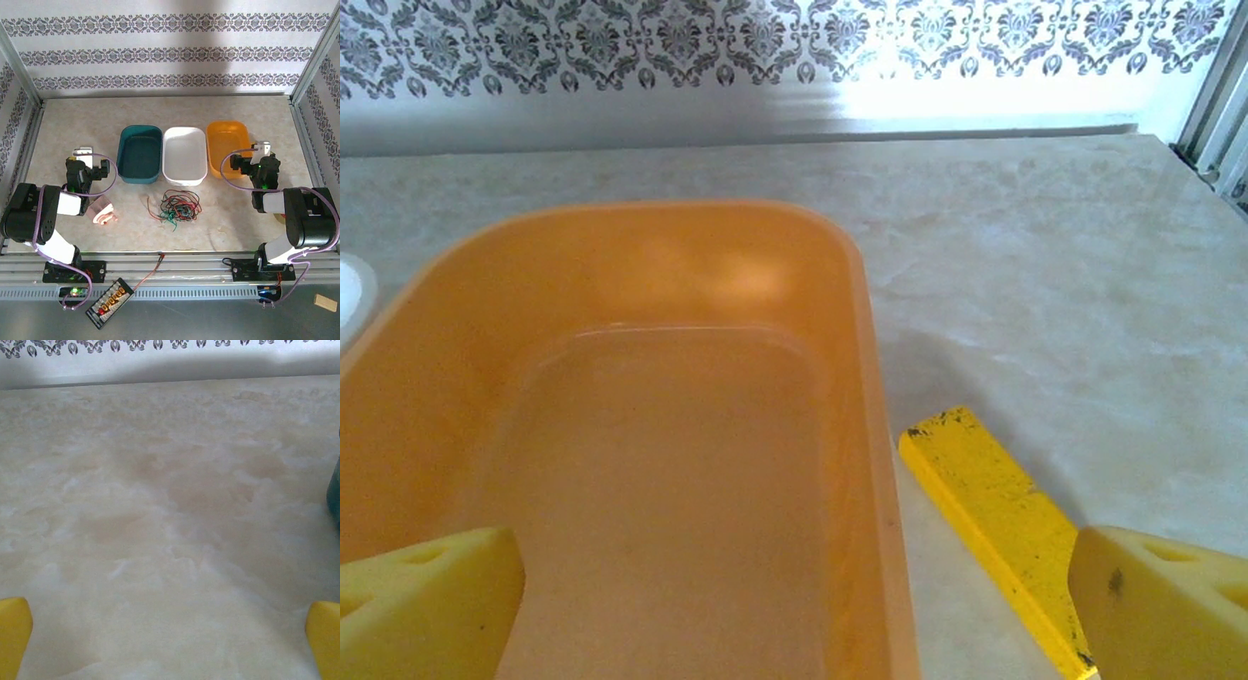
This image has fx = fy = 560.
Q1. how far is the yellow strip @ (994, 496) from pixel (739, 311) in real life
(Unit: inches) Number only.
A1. 5.3

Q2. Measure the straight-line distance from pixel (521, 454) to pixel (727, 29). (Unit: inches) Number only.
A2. 12.7

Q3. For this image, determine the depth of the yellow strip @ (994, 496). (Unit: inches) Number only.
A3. 7.3

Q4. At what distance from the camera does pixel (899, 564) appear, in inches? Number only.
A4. 4.6

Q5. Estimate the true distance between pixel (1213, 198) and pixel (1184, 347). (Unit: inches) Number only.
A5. 6.0

